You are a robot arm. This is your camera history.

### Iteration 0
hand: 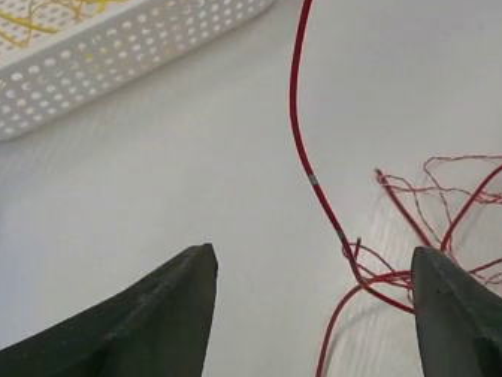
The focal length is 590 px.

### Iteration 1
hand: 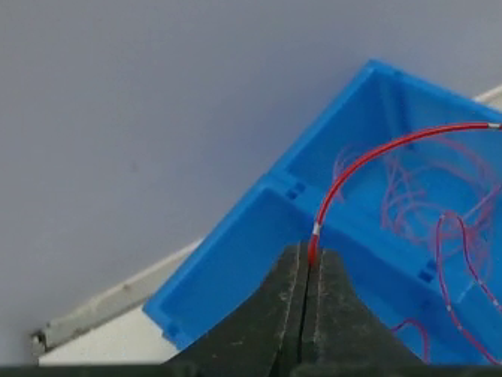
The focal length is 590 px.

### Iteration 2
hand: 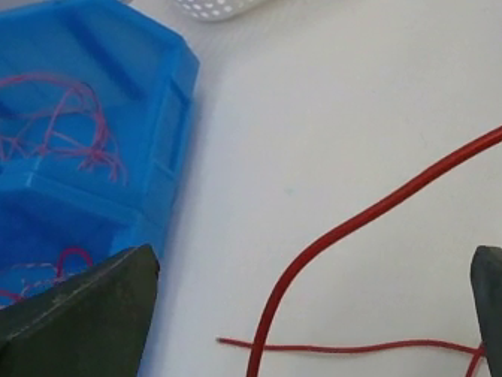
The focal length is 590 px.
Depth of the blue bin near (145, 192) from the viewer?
approximately 402 mm
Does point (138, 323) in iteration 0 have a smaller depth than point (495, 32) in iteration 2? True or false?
true
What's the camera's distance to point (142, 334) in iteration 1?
approximately 600 mm
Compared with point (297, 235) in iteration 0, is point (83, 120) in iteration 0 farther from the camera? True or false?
true
